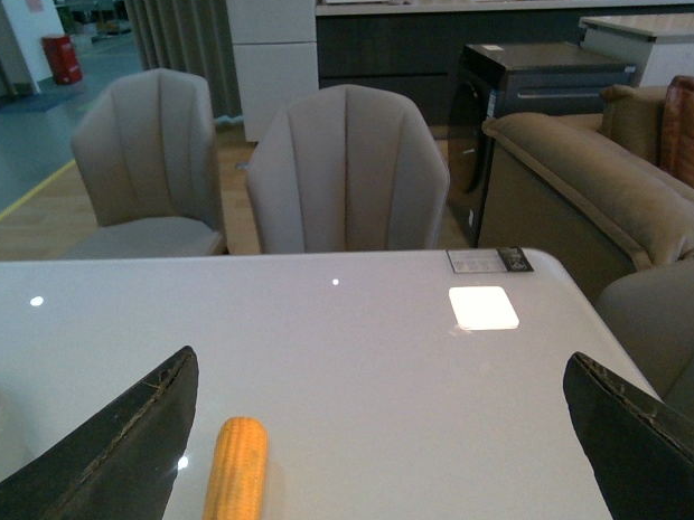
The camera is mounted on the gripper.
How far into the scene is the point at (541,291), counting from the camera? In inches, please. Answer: 28.6 inches
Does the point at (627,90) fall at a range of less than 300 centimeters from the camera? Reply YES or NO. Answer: YES
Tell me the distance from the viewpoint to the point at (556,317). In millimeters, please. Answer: 673 millimeters
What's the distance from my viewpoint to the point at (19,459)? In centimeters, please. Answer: 44.2 centimeters
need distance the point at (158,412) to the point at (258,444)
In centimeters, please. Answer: 37.2 centimeters
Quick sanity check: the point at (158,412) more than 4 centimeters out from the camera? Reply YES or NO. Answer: YES
